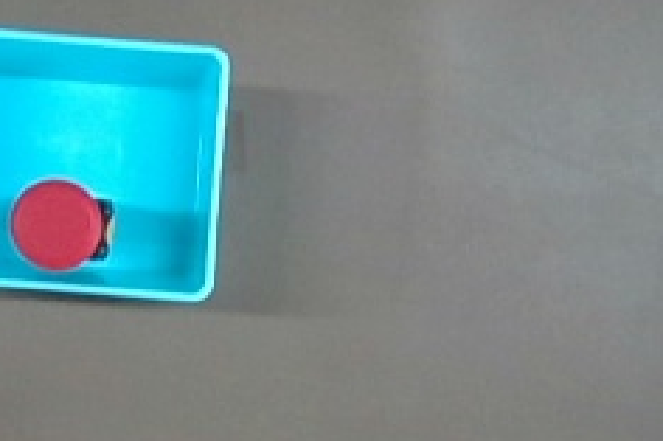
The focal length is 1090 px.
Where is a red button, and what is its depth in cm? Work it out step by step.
Position in the image: (57, 223)
Endpoints: (9, 226), (110, 226)
Size in the image = 110 - 9 = 101 px
Physical size ≈ 4.2 cm
Distance from the camera = focal length × physical size / size in the image = 1090 × 4.2 / 101 = 45.3 cm
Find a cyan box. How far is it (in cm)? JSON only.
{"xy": [51, 40], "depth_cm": 46.3}
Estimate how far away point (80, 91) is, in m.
0.531
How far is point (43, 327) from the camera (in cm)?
54.0
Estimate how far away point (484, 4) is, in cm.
53.3
